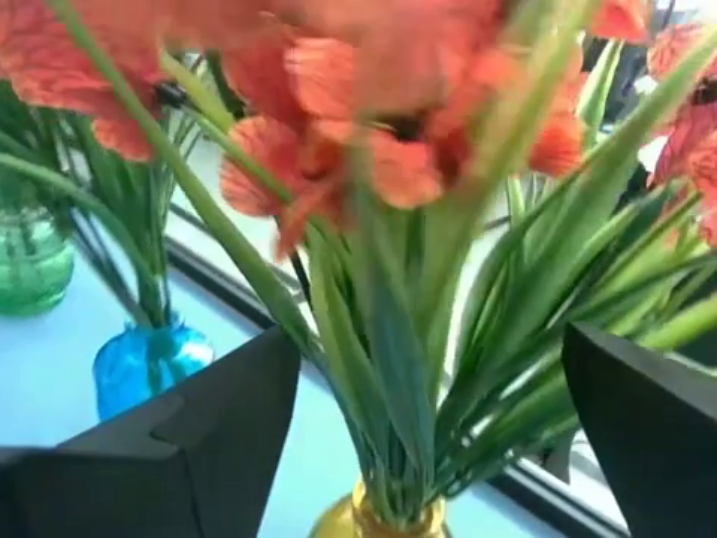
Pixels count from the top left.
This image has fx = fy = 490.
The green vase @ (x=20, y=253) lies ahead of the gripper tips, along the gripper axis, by 10.2 inches.
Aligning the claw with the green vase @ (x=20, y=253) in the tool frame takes 12.2 inches to the left and 2.7 inches down.
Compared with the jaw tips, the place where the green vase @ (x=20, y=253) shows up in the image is higher.
